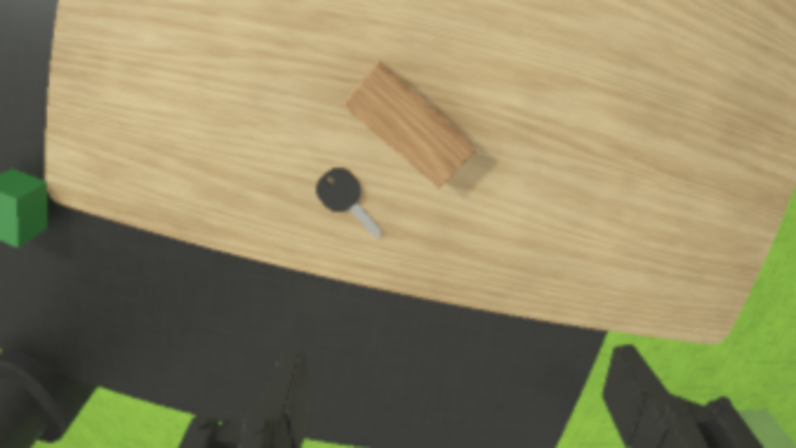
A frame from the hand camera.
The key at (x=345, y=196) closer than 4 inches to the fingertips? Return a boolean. False
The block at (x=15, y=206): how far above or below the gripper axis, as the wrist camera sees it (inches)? Up 0.7 inches
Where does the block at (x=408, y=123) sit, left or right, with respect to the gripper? Left
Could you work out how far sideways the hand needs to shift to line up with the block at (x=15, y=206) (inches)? Left 10.1 inches
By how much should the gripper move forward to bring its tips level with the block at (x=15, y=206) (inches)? 4.3 inches
